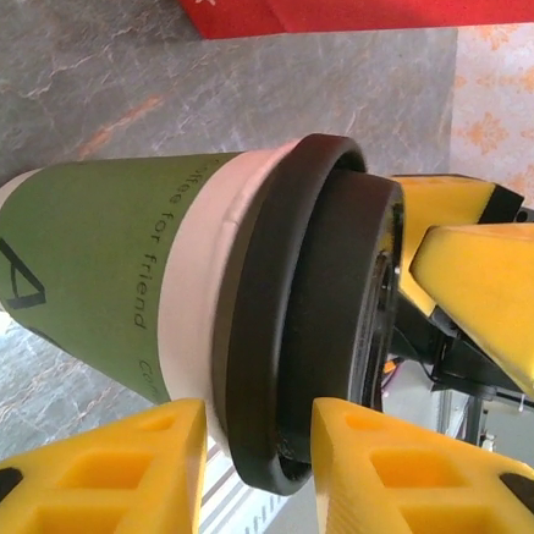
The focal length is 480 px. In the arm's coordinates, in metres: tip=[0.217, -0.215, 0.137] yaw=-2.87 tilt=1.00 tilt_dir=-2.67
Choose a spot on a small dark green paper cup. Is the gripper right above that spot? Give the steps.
Small dark green paper cup: pixel (100, 279)
Where the gripper would land: (252, 417)
Offset right in the picture ≈ 0.001 m
Offset up in the picture ≈ 0.019 m
Picture right, in the arm's axes = (cos(yaw), sin(yaw)) = (cos(-2.87), sin(-2.87)) = (-0.963, -0.268)
Picture up, in the arm's axes = (-sin(yaw), cos(yaw)) = (0.268, -0.963)
Move = offset right × picture right + offset up × picture up = 0.001 × (-0.963, -0.268) + 0.019 × (0.268, -0.963) = (0.004, -0.019) m
Target = tip + move = (0.217, -0.215) + (0.004, -0.019) = (0.221, -0.234) m
Distance to move = √(0.004² + (-0.019)²) = 0.019 m
Lined up (within 0.02 m)? 0.019 < 0.02, so yes
